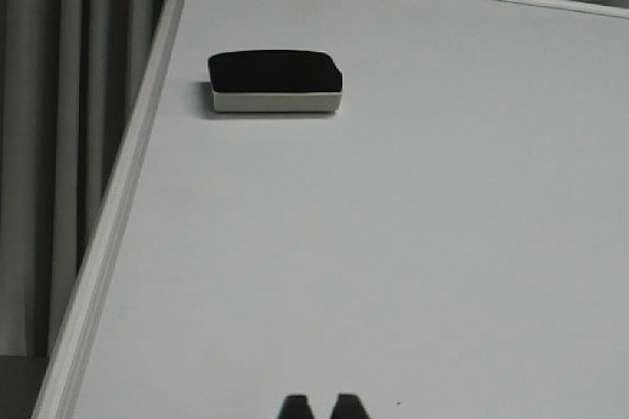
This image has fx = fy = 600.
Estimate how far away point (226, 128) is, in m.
0.48
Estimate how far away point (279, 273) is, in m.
0.40
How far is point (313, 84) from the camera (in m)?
0.48
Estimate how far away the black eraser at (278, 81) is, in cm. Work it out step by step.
Real span ≈ 10.7 cm
Edge pixels: (210, 81), (343, 81)
Span in the image = 343 - 210 = 133 px
Distance = focal length * real span / span in the image = 600 * 10.7 / 133 = 48.3 cm
